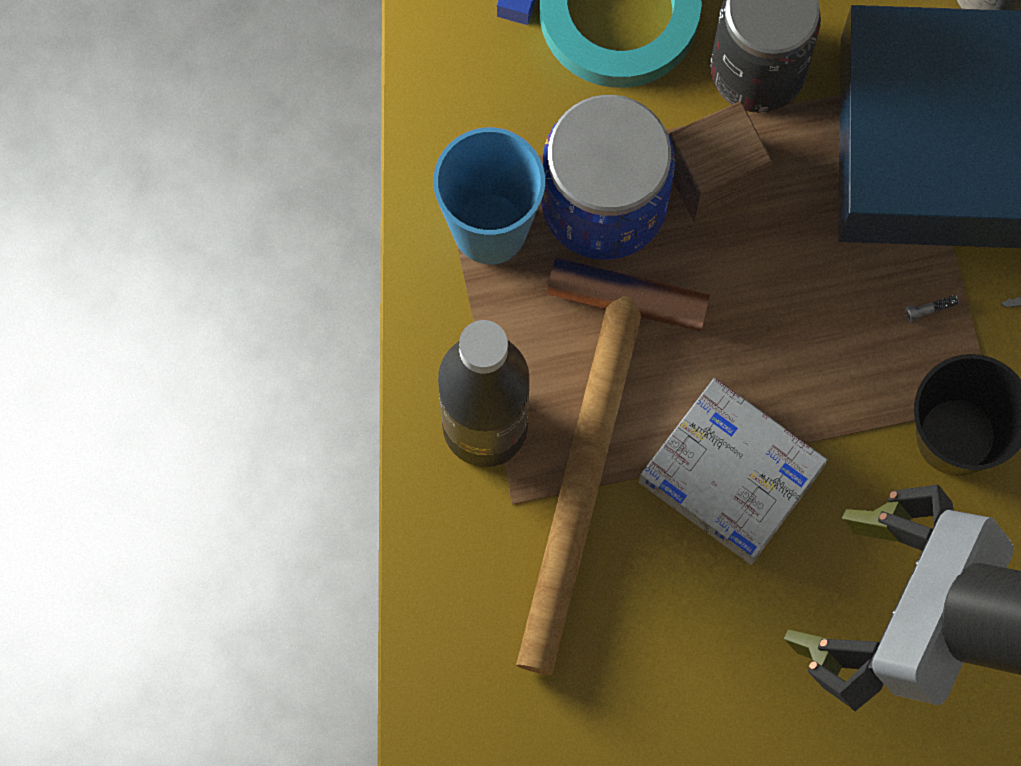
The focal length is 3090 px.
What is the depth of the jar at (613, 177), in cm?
206.8
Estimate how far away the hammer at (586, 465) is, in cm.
215.6
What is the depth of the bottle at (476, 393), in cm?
201.4
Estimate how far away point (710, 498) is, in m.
2.10
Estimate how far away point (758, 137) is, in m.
2.11
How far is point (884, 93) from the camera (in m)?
2.12
